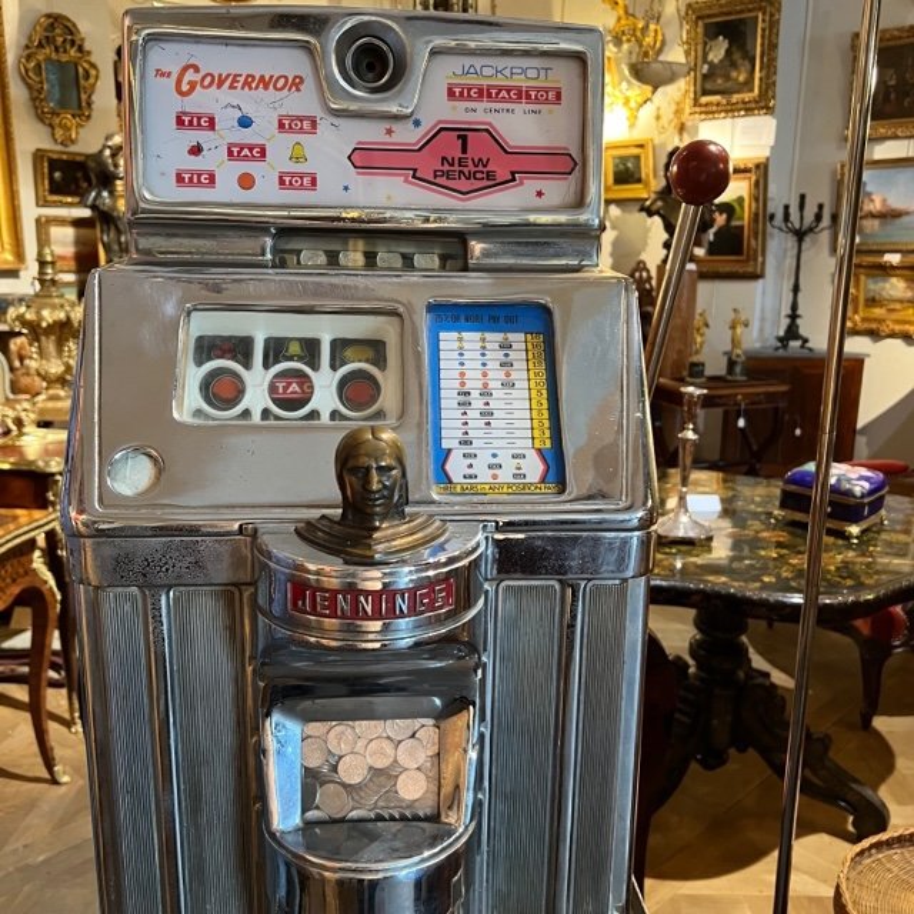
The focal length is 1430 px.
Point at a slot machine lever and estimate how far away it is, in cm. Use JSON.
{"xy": [693, 192], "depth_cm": 112.1}
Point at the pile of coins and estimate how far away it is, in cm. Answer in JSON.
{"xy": [370, 770], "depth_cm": 97.5}
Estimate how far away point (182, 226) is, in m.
1.028
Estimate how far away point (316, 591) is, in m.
0.908
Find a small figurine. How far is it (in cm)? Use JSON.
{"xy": [372, 503], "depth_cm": 91.7}
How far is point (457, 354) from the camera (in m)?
1.010
